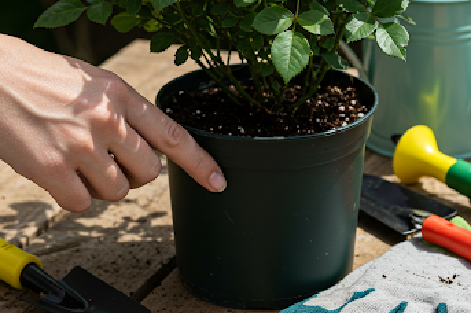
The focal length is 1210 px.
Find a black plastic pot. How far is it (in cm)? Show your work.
Location: (269, 209)
Edge pixels: (195, 294), (374, 91)
Apparent span = sqrt((374 - 195)^2 + (294 - 91)^2) = 271 px
True span ≈ 18.6 cm
Depth = focal length * true span / apparent span = 1210 * 18.6 / 271 = 83.0 cm
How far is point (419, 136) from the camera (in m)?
0.993
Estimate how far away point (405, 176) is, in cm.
99.0
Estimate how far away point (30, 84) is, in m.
0.785
